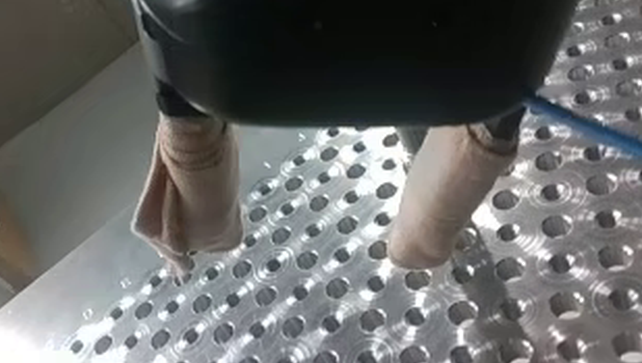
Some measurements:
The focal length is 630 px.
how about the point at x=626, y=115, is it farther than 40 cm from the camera no
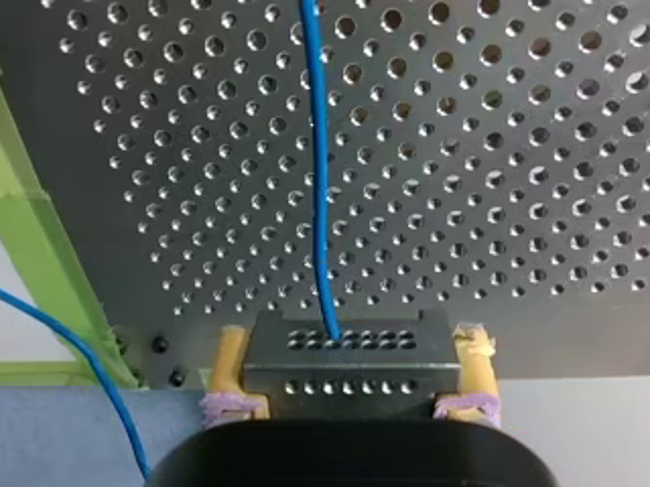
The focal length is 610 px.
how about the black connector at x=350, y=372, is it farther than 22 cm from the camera no
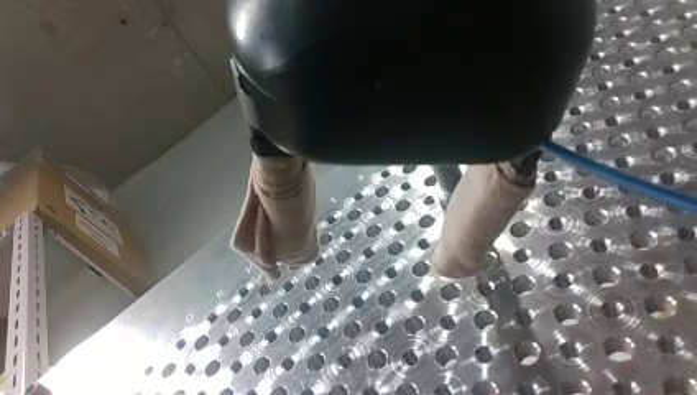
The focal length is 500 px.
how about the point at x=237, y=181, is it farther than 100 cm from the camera yes
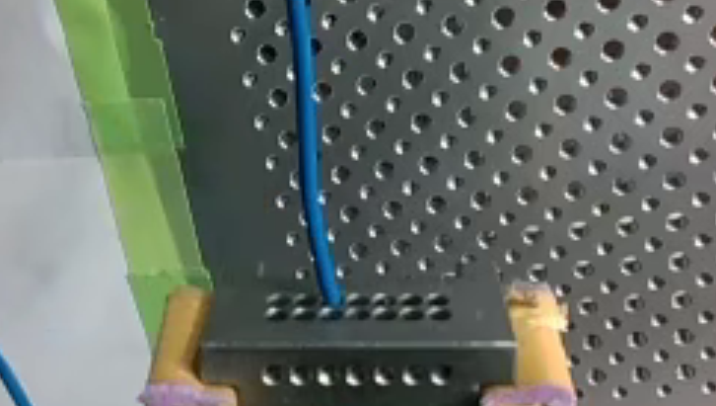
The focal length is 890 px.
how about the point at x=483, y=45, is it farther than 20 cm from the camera yes
